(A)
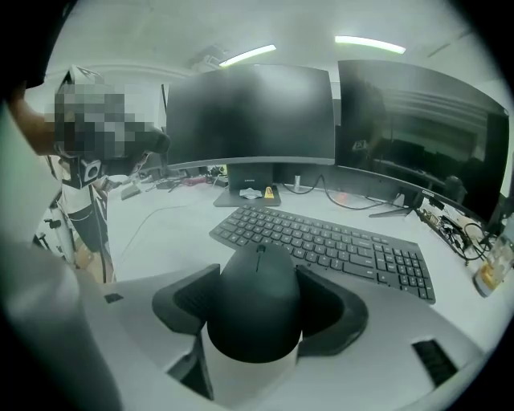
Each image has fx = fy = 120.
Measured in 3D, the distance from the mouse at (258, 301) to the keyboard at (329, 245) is one hundred fifty-seven millimetres.
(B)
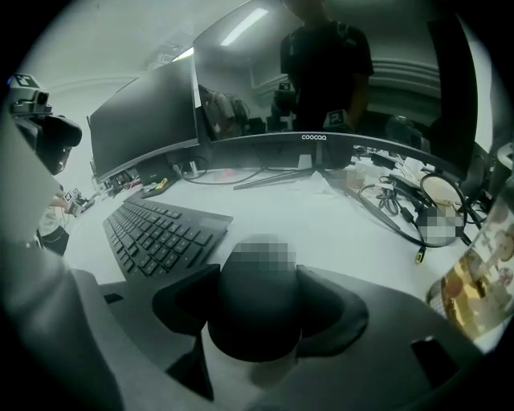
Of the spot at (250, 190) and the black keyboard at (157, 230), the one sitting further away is the spot at (250, 190).
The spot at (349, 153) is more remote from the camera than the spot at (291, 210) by ninety-one millimetres.
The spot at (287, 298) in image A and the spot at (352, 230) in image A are two hundred one millimetres apart.
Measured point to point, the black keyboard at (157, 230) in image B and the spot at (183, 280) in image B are one hundred twenty-four millimetres apart.
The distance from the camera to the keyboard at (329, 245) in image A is one hundred seventy-six millimetres.
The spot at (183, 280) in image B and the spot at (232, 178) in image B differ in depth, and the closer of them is the spot at (183, 280) in image B.
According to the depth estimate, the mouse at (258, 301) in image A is seventy-two millimetres from the camera.
